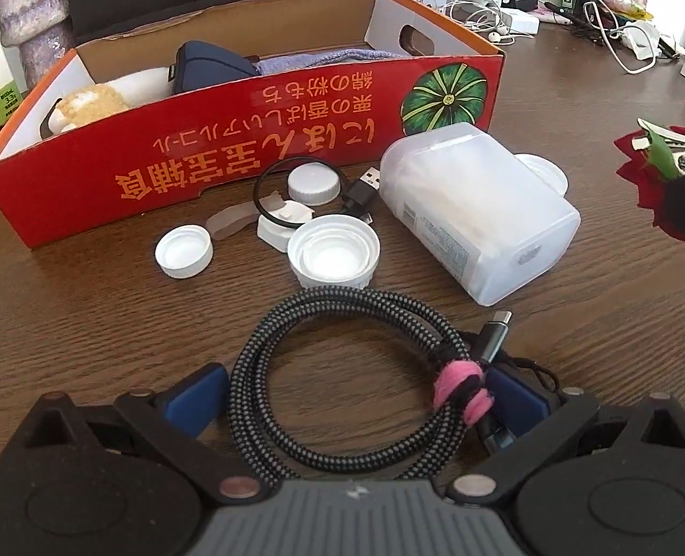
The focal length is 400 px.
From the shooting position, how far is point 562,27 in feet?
1.673

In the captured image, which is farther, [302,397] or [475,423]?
[302,397]

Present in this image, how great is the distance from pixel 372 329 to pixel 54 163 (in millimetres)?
189

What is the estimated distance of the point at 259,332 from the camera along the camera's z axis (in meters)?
0.150

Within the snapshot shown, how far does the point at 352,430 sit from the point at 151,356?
0.094m

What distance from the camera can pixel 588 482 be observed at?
52mm

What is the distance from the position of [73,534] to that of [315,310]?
123mm

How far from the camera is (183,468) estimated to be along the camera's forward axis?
0.064 meters

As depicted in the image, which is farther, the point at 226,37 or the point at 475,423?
the point at 226,37

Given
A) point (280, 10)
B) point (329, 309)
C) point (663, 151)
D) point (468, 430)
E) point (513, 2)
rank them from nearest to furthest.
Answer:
point (663, 151), point (468, 430), point (329, 309), point (280, 10), point (513, 2)

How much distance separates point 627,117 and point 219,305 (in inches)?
15.81

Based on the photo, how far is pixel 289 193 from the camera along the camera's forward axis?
222mm

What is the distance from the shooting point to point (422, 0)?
1.395ft

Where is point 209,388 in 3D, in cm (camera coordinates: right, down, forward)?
(-4.4, 3.6, 12.5)

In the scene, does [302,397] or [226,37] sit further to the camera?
[226,37]

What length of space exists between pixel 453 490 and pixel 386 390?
95 mm

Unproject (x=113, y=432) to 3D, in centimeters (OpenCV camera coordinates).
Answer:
(-5.6, 3.8, 8.1)

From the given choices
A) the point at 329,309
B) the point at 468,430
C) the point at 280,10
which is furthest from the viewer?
the point at 280,10

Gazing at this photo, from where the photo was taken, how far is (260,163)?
22.0cm

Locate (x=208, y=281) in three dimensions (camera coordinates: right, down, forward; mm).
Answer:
(-65, 2, 188)

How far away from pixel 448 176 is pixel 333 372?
0.313 feet

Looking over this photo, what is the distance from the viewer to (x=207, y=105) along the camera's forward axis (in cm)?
17.9

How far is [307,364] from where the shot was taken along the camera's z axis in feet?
0.527
